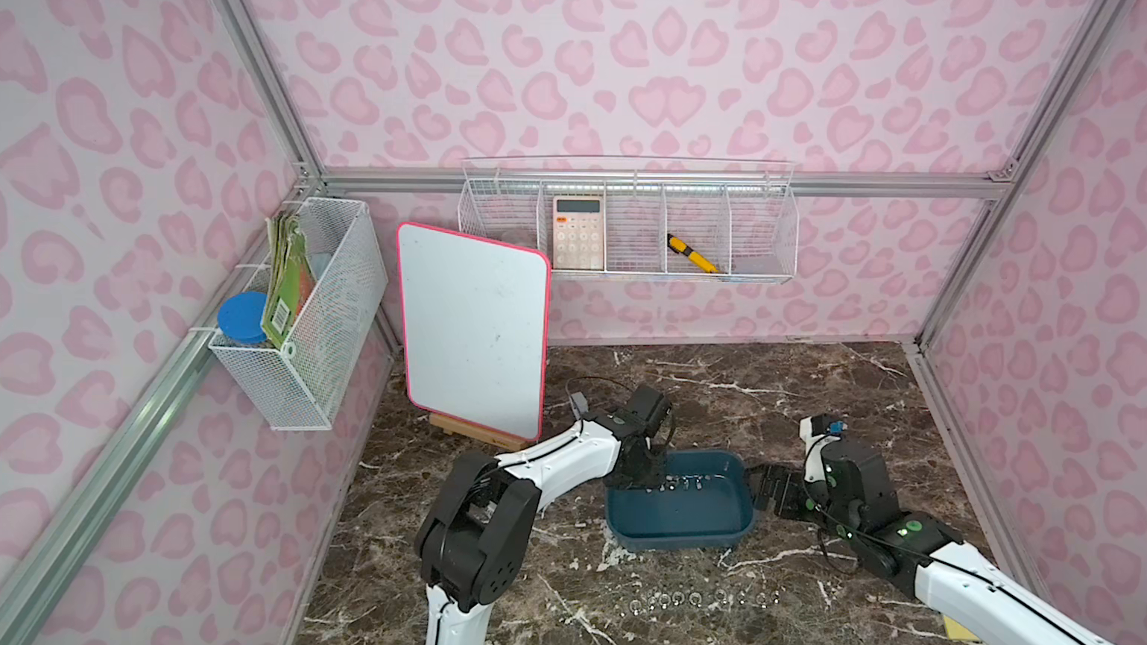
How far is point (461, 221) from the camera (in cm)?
91.2
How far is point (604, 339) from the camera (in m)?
1.27
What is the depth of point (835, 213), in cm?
104.0
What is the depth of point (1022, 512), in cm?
99.0
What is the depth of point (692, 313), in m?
1.22
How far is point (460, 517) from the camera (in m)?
0.56
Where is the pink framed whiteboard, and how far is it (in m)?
(482, 321), 1.399 m
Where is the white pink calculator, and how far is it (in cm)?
(579, 220), 96.4 cm
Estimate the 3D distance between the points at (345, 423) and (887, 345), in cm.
114.7
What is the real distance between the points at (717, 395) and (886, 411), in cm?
33.5
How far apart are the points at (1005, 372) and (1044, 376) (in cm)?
9.6
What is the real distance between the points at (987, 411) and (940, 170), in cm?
46.3
